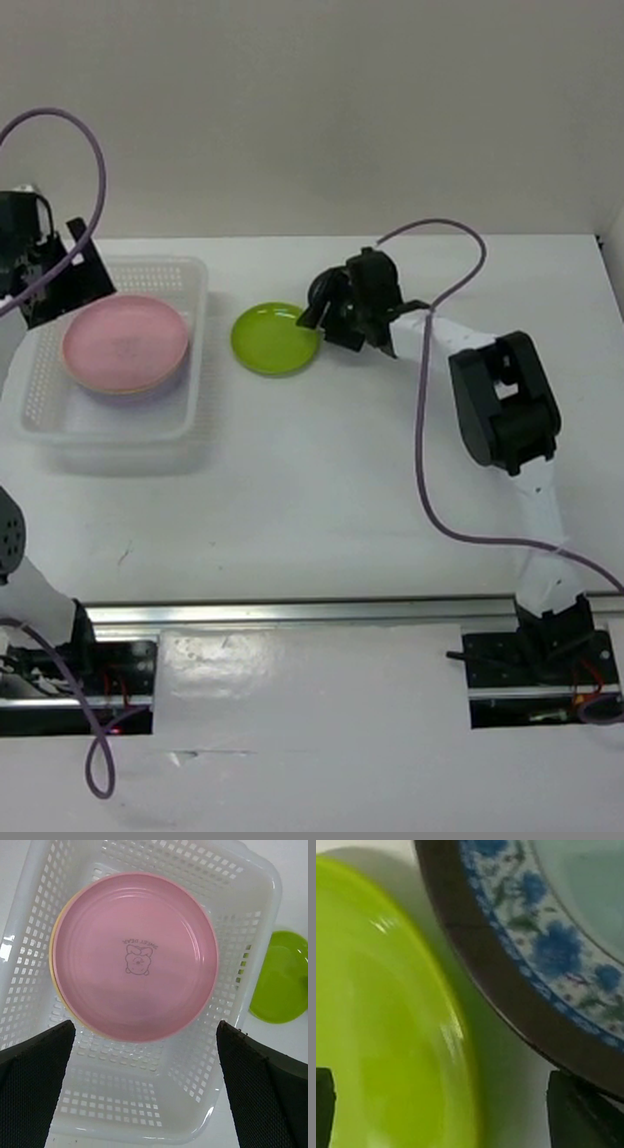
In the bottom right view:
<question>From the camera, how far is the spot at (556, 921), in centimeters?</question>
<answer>approximately 14.1 centimeters</answer>
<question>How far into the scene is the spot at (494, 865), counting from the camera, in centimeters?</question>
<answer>approximately 14.7 centimeters</answer>
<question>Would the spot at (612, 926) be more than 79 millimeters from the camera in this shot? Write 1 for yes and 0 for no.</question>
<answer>1</answer>
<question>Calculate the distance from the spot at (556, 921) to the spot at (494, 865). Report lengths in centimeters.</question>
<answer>approximately 2.2 centimeters</answer>
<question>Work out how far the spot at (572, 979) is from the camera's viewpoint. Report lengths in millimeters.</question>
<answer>approximately 139 millimeters</answer>
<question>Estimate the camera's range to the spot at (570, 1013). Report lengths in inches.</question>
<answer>approximately 5.5 inches</answer>
